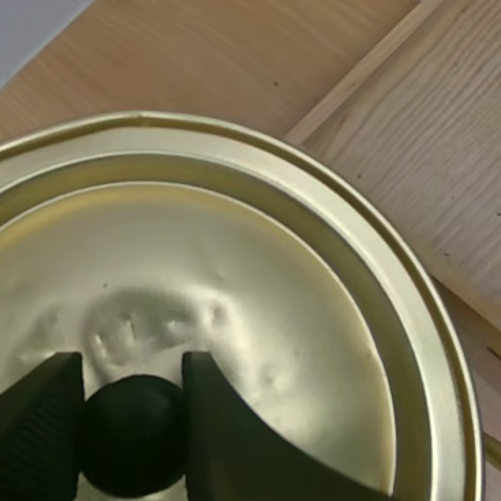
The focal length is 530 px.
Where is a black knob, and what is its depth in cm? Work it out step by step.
Location: (133, 441)
Edges: (131, 376), (131, 497)
Apparent span = 497 − 376 = 121 px
Actual span ≈ 2.6 cm
Depth = focal length × actual span ÷ apparent span = 530 × 2.6 ÷ 121 = 11.4 cm
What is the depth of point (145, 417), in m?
0.118
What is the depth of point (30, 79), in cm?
30.0
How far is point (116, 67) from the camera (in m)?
0.296
